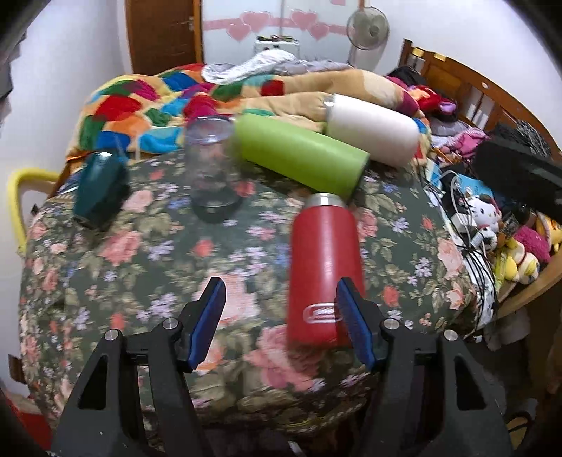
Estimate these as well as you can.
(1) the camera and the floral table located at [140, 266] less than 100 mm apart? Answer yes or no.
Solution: no
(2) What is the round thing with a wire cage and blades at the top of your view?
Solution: An electric fan
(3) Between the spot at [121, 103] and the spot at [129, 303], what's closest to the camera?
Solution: the spot at [129, 303]
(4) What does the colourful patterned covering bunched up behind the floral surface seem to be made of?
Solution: It seems to be made of soft fabric.
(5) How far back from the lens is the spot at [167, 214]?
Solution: about 229 mm
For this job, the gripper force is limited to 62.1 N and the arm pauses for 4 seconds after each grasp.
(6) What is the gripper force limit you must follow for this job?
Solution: The gripper force limit is 62.1 N.
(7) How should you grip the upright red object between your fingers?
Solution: Gently, from both sides, keeping it upright
